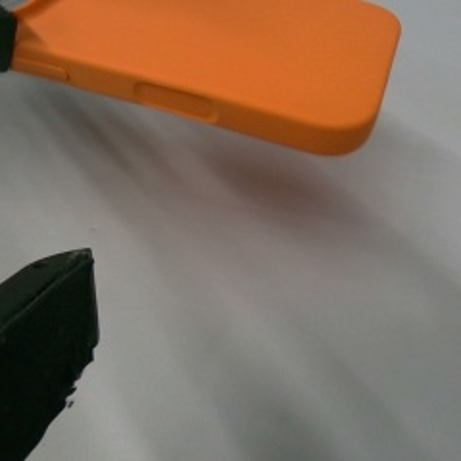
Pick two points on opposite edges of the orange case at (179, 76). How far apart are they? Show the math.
Real size ~ 9.7 cm
Edge pixels: (47, 76), (387, 76)
Apparent size = 387 - 47 = 340 px
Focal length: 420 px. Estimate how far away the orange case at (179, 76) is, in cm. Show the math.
Distance = focal length * real size / apparent size = 420 * 9.7 / 340 = 12.0 cm
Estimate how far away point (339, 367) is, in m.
0.142
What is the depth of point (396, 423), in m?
0.130
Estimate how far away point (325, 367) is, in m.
0.142
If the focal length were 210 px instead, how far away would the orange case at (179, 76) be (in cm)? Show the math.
Distance = focal length * real size / apparent size = 210 * 9.7 / 340 = 6.0 cm
